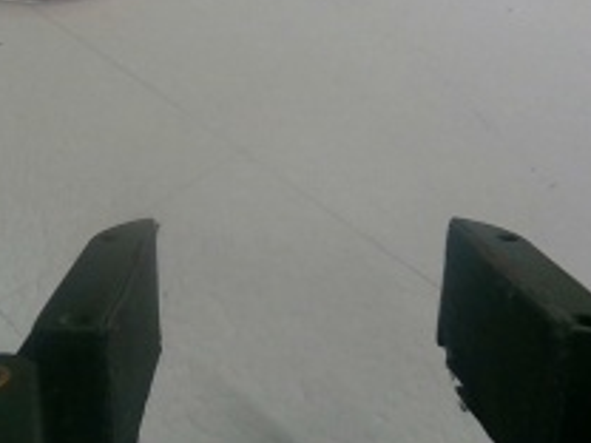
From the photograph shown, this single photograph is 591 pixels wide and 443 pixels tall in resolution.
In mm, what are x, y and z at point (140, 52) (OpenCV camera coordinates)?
(-59, -65, 233)

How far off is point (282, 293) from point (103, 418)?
9.5 centimetres

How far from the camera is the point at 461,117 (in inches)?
9.38

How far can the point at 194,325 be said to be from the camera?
15.5 centimetres

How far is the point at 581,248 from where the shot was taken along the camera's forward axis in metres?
0.199

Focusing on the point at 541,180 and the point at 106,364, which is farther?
the point at 541,180

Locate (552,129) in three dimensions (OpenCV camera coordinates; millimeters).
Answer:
(97, -35, 243)

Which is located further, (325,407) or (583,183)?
(583,183)

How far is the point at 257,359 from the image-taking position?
0.496 feet

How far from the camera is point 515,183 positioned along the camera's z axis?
217mm

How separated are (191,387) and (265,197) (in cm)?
6.8

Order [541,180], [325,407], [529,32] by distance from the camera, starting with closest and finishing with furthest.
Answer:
[325,407] < [541,180] < [529,32]

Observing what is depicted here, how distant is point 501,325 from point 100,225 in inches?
4.72

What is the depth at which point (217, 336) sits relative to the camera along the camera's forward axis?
0.153 m

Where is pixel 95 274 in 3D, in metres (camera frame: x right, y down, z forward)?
(-0.028, 0.007, 0.084)

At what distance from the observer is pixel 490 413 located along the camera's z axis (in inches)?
3.50

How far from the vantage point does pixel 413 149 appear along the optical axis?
8.68 inches

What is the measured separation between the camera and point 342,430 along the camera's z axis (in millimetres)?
142

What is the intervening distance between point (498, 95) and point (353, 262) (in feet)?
0.383

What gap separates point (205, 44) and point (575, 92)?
0.153 m

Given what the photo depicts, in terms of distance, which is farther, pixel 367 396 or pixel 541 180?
pixel 541 180

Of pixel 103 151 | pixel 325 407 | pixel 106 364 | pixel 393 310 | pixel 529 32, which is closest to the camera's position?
pixel 106 364

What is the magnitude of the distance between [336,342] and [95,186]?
0.085m
